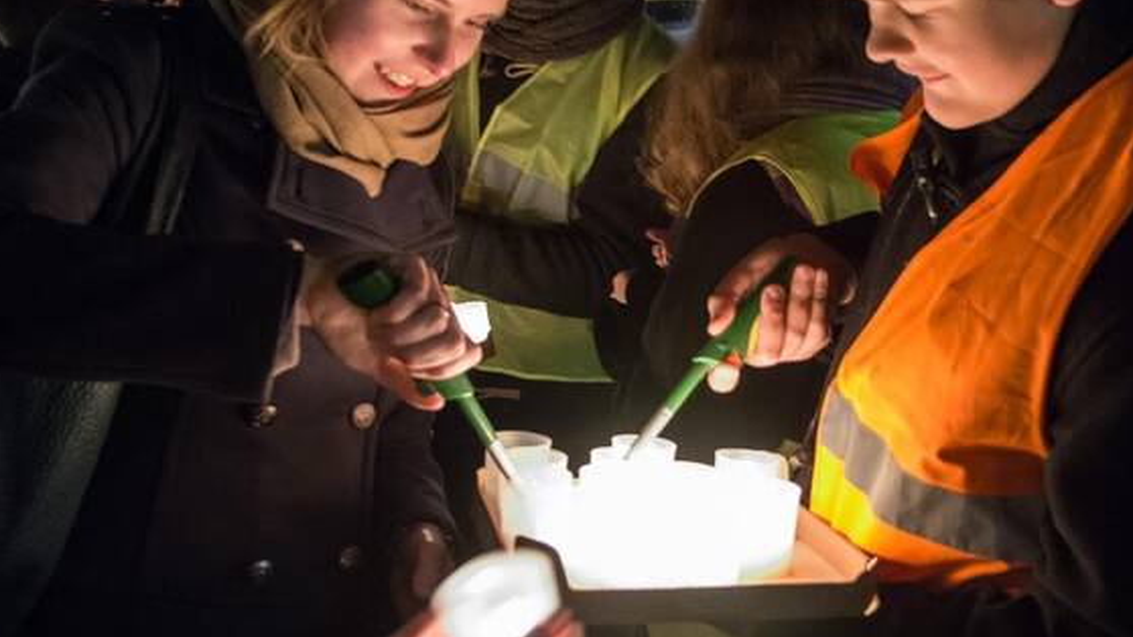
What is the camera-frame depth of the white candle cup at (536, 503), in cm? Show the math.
Edge pixels: (556, 468), (557, 551)
Real span parallel to the image plane ≈ 12.1 cm
Span in the image = √((557 - 556)² + (551 - 468)²) = 83 px
Focal length ≈ 1480 px
Distance from the camera = focal length × real span / span in the image = 1480 × 12.1 / 83 = 215.8 cm
